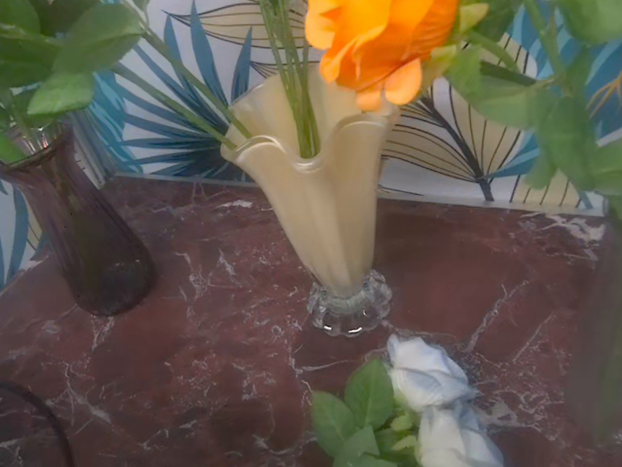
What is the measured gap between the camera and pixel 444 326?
1.637ft

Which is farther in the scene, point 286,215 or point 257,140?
point 286,215

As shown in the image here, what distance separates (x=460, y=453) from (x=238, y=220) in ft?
1.445

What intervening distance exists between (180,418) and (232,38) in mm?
440

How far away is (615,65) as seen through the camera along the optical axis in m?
0.503

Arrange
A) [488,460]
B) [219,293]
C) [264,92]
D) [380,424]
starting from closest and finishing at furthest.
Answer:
[488,460] → [380,424] → [264,92] → [219,293]

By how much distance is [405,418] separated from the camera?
1.266ft

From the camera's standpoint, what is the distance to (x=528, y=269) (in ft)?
1.734

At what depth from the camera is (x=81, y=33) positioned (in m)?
0.275

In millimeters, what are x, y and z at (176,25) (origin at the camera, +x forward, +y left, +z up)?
(669, 182, 260)

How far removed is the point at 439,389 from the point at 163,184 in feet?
1.895

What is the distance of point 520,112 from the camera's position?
0.210 metres

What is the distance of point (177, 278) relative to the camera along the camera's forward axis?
0.636 metres

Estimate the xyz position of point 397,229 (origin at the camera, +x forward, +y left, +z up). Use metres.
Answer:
(0.616, -0.107, 0.004)

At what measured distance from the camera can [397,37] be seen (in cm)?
18.0

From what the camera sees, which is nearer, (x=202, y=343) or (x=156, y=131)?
(x=202, y=343)

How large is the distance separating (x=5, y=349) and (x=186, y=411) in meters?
0.286

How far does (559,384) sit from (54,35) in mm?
457

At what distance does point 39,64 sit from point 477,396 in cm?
41.2

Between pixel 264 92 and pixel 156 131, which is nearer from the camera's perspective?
pixel 264 92

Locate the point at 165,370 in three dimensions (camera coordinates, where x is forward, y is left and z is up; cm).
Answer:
(53.3, 16.0, -13.9)

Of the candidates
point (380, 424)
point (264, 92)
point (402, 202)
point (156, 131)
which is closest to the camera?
point (380, 424)

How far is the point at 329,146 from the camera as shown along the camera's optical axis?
1.173 ft
